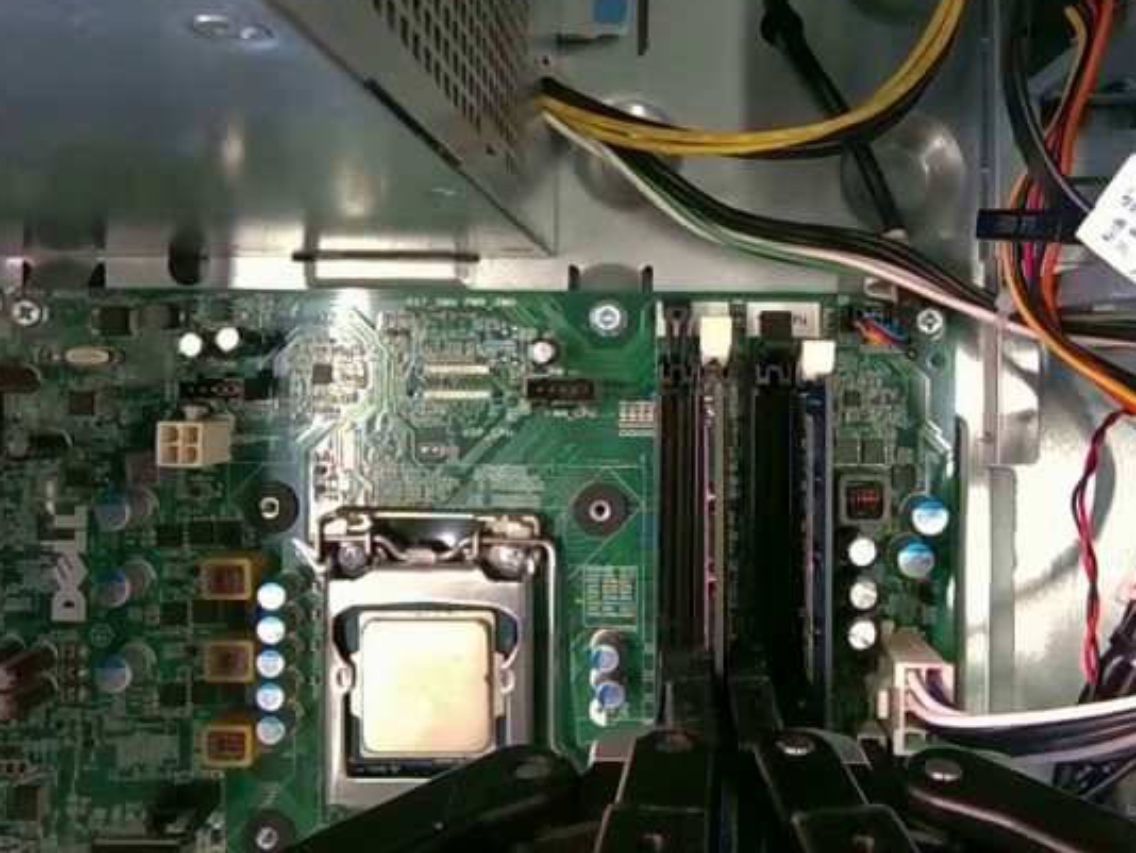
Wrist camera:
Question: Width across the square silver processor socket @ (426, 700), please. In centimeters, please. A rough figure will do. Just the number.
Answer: 3

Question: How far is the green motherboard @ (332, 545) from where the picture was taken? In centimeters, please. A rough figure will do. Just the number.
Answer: 19

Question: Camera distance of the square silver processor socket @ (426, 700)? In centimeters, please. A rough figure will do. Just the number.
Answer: 18

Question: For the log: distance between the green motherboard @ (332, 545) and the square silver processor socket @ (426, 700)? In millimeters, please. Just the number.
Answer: 40

